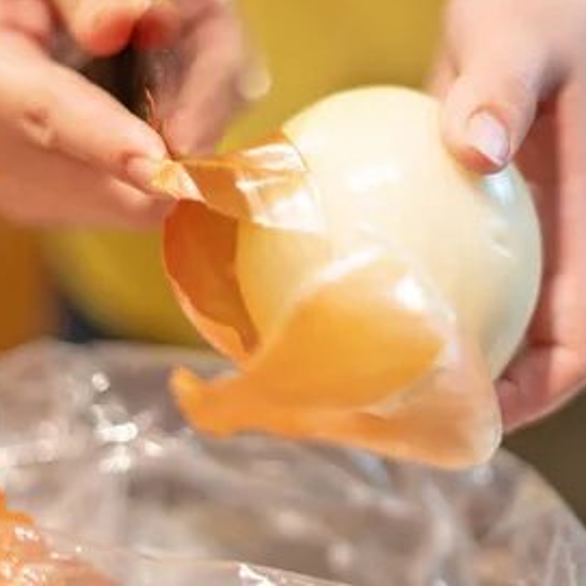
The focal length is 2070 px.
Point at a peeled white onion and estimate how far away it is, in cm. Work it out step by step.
Location: (403, 219)
Edges: (284, 130), (539, 273)
Size in the image = sqrt((539 - 284)^2 + (273 - 130)^2) = 292 px
True size ≈ 7.6 cm
Distance from the camera = focal length * true size / size in the image = 2070 * 7.6 / 292 = 53.9 cm
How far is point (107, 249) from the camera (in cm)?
79.1
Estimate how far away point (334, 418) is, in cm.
54.1
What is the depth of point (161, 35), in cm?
55.4
